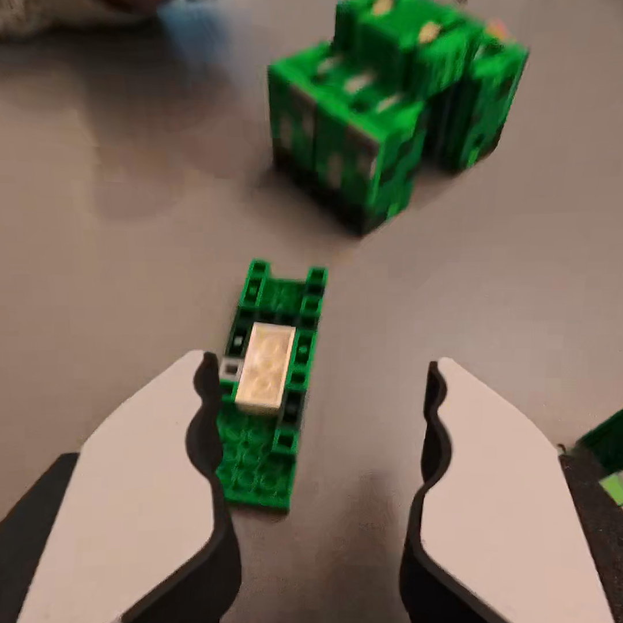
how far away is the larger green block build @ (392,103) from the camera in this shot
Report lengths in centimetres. 20.4
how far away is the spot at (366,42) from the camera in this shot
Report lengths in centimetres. 21.2
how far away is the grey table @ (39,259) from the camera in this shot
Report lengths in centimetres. 22.0
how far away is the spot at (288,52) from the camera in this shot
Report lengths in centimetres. 31.8
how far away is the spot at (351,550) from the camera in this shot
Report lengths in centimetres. 14.4
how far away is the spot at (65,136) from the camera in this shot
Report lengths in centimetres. 27.0
